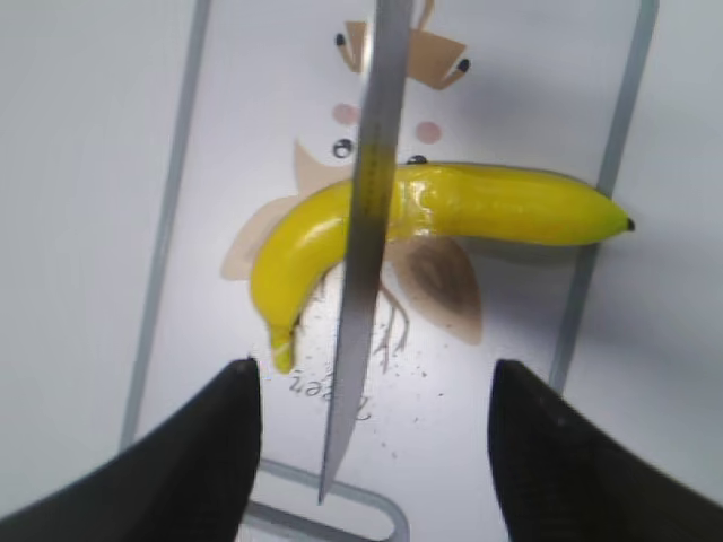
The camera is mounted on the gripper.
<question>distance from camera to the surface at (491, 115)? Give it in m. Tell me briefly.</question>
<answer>Maybe 0.277 m.</answer>
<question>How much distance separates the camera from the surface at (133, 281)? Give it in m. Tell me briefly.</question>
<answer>Depth: 0.321 m.</answer>
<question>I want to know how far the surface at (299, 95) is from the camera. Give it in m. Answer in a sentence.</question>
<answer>I'd say 0.290 m.</answer>
